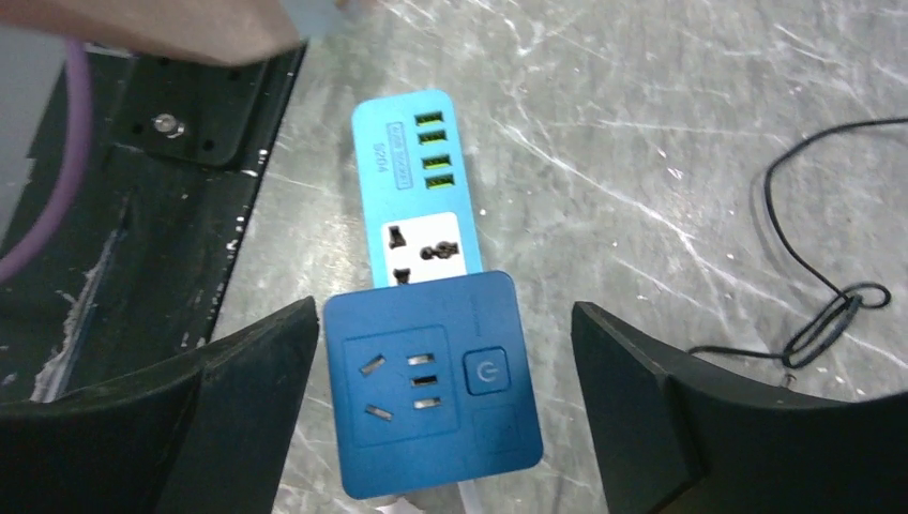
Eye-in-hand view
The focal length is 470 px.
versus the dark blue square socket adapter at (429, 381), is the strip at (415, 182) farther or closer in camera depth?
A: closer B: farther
B
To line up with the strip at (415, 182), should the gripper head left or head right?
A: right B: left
B
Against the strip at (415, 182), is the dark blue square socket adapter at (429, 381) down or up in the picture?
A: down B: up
A
